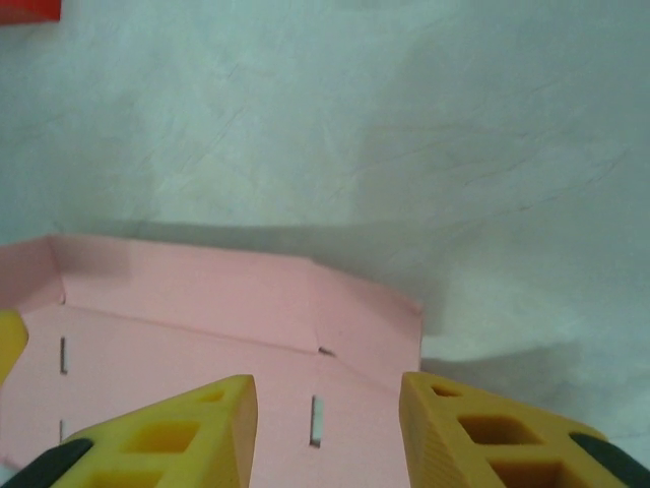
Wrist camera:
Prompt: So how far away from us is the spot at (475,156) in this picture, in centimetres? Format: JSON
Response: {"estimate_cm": 13.4}

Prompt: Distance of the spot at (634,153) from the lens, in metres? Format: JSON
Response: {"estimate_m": 0.117}

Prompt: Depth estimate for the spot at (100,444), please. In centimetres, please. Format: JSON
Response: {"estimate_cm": 6.2}

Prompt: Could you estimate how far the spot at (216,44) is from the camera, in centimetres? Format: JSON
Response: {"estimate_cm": 17.1}

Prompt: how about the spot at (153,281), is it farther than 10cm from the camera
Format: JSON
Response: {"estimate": true}

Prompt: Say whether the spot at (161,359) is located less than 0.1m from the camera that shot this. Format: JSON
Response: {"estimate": false}

